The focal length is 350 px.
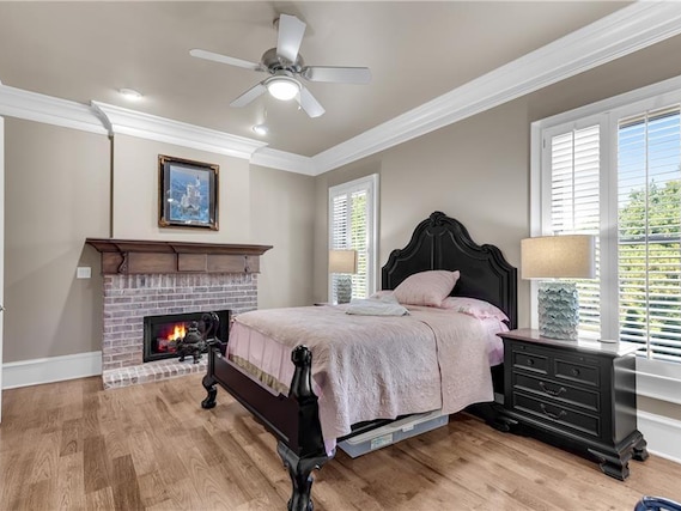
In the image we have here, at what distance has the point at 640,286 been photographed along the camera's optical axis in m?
2.45

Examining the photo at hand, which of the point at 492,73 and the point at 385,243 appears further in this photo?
the point at 385,243

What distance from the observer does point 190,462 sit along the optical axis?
217cm

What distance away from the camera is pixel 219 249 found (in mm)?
4416

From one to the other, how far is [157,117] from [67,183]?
1.21 m

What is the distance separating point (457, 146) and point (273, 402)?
2.99 meters

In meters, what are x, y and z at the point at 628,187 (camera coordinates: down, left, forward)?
(-0.47, -1.98, 2.52)

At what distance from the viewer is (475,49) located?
2.82m

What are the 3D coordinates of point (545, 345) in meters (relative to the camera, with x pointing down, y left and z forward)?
(0.61, -1.38, 2.45)

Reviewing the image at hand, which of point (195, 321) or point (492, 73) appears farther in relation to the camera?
point (195, 321)

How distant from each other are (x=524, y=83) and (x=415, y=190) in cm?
144

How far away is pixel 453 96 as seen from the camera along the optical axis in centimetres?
352

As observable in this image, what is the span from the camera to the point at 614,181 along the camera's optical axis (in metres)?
2.58

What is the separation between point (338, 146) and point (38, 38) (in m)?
3.37

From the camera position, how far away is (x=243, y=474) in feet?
6.76

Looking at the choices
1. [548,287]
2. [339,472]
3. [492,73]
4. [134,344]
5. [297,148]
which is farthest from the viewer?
[297,148]

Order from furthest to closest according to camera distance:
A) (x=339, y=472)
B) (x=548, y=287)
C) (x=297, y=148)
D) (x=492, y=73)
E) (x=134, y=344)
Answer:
1. (x=297, y=148)
2. (x=134, y=344)
3. (x=492, y=73)
4. (x=548, y=287)
5. (x=339, y=472)

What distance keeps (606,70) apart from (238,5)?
2.65 metres

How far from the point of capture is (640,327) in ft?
8.06

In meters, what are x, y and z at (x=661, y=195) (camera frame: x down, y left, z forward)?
(-0.39, -2.08, 2.39)

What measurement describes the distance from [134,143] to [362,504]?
423cm

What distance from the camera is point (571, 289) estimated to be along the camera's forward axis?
8.17 ft

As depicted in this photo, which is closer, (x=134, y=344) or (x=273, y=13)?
(x=273, y=13)
